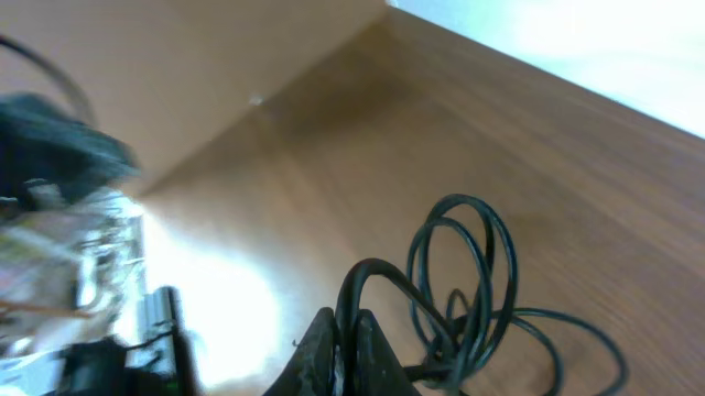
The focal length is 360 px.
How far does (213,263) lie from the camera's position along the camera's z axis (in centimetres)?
64.5

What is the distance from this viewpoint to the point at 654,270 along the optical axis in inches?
14.58

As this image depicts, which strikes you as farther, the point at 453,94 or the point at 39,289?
the point at 39,289

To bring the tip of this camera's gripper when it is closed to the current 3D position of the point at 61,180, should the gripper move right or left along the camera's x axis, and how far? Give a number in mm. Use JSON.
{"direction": "left", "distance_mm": 163}

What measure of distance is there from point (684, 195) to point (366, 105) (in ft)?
1.658

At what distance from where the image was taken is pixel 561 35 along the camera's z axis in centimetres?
50.9

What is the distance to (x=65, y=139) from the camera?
0.612 ft

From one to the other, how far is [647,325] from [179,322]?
637 millimetres

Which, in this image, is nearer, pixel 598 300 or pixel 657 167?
pixel 598 300

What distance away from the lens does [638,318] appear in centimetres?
35.3

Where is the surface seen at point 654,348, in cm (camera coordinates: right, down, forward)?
(29.0, 14.4, 33.6)

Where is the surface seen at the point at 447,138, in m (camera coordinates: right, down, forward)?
(0.162, -0.097, 0.588)

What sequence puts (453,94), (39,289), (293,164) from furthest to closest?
(39,289) > (293,164) > (453,94)

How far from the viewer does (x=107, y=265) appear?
2050mm

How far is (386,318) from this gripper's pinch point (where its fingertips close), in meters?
0.386

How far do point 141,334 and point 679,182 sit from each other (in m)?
0.781

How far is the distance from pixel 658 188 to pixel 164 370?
688 millimetres

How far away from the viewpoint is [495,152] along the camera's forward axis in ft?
1.747

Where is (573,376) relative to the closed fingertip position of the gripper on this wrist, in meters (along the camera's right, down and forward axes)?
(0.221, 0.143, 0.254)

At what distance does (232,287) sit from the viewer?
59.4 cm

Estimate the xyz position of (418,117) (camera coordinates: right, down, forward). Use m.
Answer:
(0.123, -0.144, 0.643)

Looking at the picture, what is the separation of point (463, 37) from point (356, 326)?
0.763 metres

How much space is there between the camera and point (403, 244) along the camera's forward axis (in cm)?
50.9

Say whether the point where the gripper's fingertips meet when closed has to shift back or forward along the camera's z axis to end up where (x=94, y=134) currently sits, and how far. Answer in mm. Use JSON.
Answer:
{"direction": "forward", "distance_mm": 93}

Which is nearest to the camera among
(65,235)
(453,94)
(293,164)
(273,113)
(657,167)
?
(657,167)

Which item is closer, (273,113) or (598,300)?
(598,300)

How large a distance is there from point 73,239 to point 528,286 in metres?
2.591
